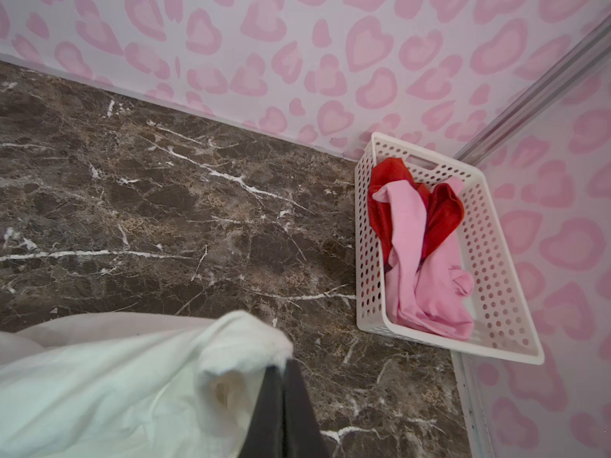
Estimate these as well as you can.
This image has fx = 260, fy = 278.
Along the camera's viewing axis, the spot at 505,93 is 49 cm out.
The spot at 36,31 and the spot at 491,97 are 80 cm apart.
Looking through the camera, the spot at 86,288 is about 29 cm away.
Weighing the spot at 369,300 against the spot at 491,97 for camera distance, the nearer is the spot at 369,300.
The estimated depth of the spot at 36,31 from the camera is 39 cm.
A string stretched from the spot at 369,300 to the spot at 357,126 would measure 33 cm.
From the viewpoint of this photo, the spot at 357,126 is 54 cm away.
